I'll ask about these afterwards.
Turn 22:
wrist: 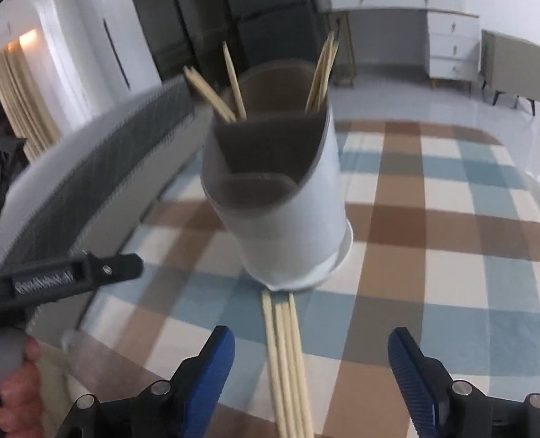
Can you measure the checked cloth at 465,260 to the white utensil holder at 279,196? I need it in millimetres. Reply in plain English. About 192mm.
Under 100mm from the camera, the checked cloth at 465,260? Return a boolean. False
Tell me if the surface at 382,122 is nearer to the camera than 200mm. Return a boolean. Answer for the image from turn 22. False
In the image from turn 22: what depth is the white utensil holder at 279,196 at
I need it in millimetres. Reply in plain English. I'd estimate 204mm.
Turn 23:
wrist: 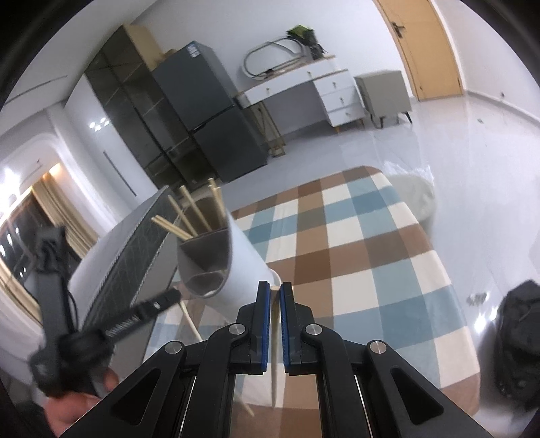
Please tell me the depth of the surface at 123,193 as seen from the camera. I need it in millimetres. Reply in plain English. I'd estimate 2168mm.
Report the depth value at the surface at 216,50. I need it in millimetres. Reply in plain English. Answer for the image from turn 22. It's roughly 1771mm from the lens.
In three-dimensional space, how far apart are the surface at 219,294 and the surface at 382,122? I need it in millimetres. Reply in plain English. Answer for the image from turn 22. Straight line: 414mm.
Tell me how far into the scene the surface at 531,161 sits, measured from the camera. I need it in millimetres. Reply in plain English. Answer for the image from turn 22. That's 783mm.
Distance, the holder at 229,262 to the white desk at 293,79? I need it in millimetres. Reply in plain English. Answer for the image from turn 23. That's roughly 1736mm.
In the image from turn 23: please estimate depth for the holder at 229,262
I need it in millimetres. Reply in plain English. The holder at 229,262 sits about 232mm away.
